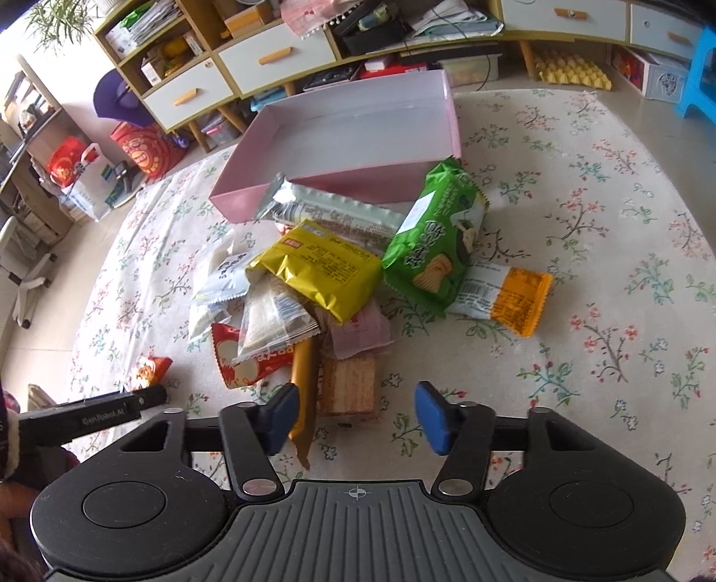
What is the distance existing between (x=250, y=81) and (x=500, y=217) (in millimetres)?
1072

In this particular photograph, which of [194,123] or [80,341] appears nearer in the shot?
[80,341]

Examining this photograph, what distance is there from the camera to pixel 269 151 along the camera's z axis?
0.394 metres

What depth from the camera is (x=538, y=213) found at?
239 mm

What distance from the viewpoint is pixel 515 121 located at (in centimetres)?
30.1

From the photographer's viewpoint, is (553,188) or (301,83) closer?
(553,188)

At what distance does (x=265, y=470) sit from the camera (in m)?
0.062

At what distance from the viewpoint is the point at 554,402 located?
17.2 centimetres

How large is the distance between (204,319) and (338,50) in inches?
38.64

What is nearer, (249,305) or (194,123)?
(249,305)

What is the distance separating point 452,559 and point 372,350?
0.582ft

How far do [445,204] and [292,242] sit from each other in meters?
0.104

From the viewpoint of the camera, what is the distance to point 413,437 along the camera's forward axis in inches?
7.55

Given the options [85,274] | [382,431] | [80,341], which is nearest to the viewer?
[382,431]

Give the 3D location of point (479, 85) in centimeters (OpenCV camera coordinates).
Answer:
(39.9, -74.4, 87.8)

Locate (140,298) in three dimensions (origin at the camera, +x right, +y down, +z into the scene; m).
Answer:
(-0.265, -0.013, 0.344)

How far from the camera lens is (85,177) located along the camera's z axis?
116.7 cm

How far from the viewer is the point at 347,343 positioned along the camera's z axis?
209 millimetres

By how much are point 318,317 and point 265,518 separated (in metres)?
0.169

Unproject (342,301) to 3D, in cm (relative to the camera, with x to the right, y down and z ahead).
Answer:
(-1.0, -0.4, 19.8)

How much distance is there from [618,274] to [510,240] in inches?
3.61

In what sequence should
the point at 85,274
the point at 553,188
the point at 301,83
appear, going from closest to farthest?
1. the point at 553,188
2. the point at 301,83
3. the point at 85,274

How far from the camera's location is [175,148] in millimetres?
1242
